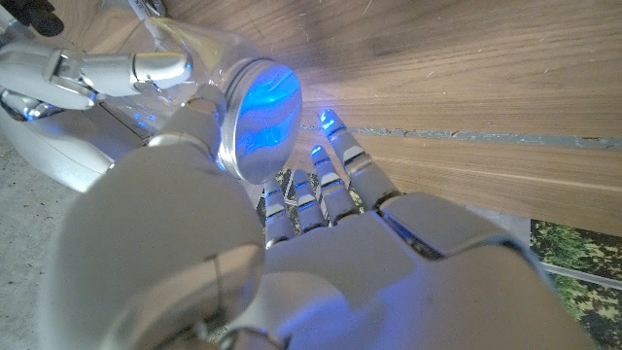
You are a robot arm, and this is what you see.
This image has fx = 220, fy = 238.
- the spot at x=551, y=275 or the spot at x=98, y=83 nearer camera: spot at x=98, y=83
- nearer item, the spot at x=290, y=17 vs the spot at x=448, y=151: spot at x=290, y=17
- shallower of the spot at x=506, y=50 and the spot at x=341, y=45: spot at x=506, y=50
- the spot at x=394, y=114 to the spot at x=551, y=275 straight line (centimetres): 39
- distance from camera to the spot at x=394, y=114 (centimetres): 29
